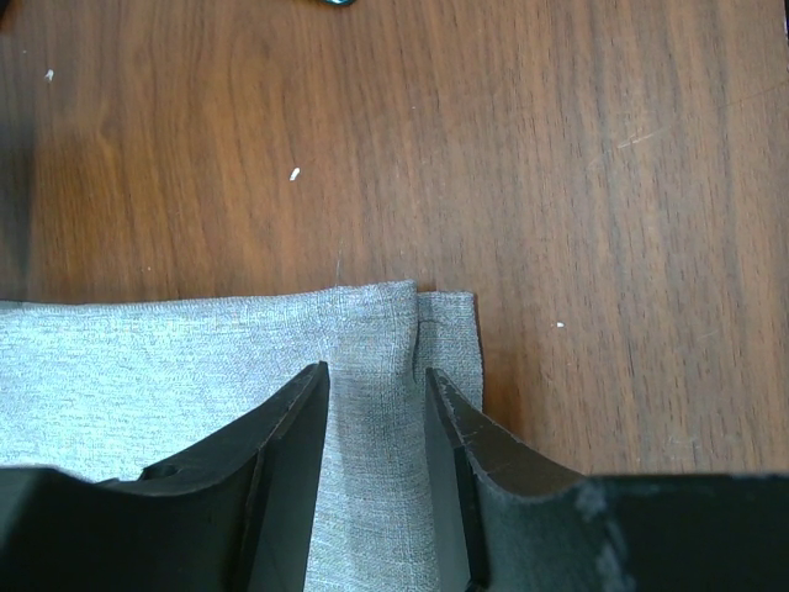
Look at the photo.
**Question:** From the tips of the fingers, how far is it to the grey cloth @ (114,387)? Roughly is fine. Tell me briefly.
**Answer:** The grey cloth sits 11 centimeters from the gripper's fingertips.

